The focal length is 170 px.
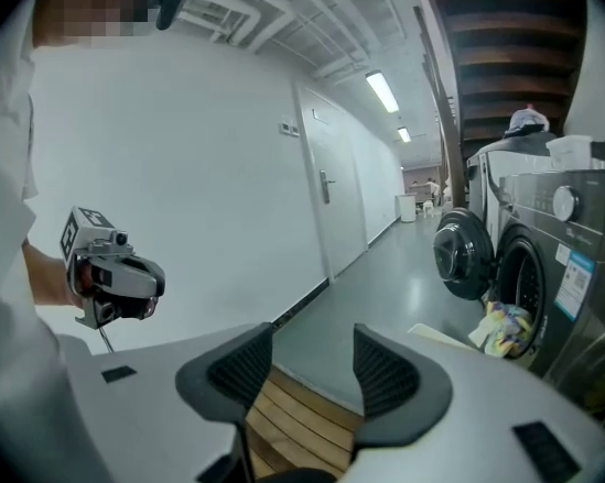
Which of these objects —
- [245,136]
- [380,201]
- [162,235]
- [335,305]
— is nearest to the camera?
[162,235]

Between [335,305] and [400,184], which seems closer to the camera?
[335,305]

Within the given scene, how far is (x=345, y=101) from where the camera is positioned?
206.4 cm

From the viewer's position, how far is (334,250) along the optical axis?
174.7 centimetres

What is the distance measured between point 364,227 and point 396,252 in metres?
0.589

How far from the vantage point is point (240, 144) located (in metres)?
0.953

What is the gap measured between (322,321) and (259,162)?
1.220 metres

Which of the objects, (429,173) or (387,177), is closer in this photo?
(387,177)

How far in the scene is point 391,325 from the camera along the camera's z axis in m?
0.923

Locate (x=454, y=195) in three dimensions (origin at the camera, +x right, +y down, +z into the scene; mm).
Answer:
(1682, -530, 1396)

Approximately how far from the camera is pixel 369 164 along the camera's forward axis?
2.635 metres

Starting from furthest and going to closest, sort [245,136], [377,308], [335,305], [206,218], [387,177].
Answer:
[387,177], [335,305], [377,308], [245,136], [206,218]

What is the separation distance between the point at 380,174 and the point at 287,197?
8.995 feet

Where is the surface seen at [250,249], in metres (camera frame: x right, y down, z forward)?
(-0.327, 0.048, 1.024)

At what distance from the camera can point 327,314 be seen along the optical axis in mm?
1209

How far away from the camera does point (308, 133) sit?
1418 mm

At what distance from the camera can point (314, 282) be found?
1496 mm

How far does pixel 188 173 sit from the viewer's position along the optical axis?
74.2 cm

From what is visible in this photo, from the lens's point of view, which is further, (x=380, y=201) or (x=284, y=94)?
(x=380, y=201)

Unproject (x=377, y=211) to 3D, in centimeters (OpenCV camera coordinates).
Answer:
(136.8, -55.3, 283.7)

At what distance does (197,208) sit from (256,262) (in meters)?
0.474

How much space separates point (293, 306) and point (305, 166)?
1.208 metres

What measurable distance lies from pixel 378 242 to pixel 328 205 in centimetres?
154.4
